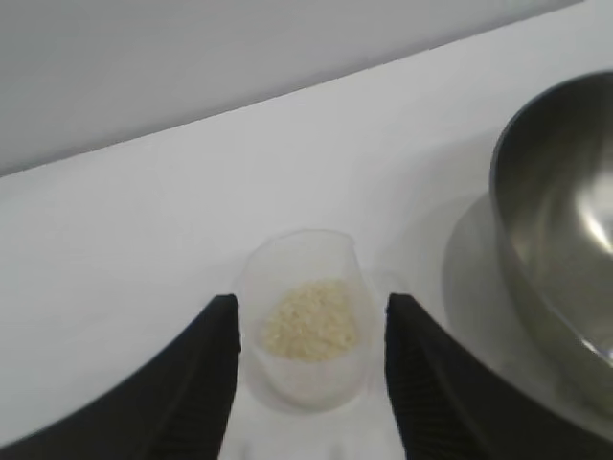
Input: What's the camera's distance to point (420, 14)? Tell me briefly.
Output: Maybe 452 mm.
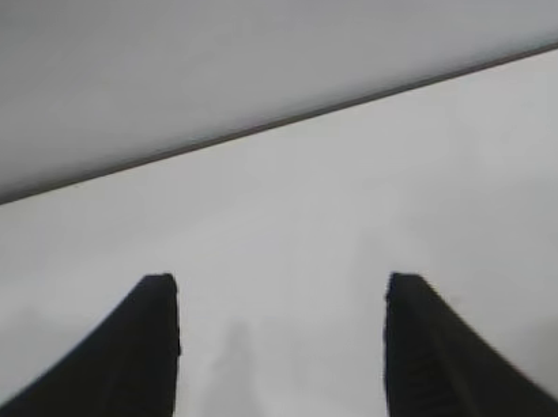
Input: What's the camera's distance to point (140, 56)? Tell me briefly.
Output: Maybe 260 mm.
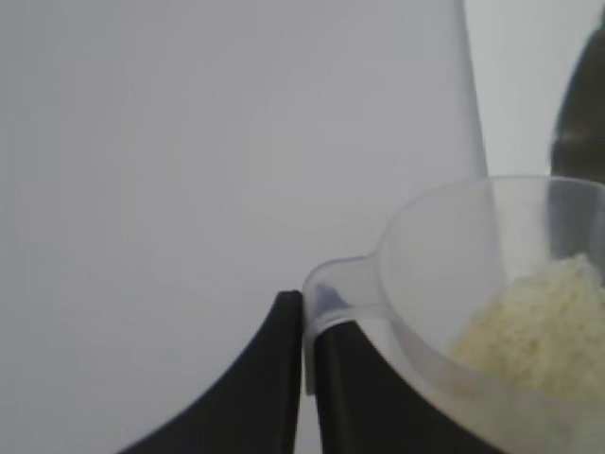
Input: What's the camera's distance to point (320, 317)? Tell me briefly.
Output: Maybe 105 mm.
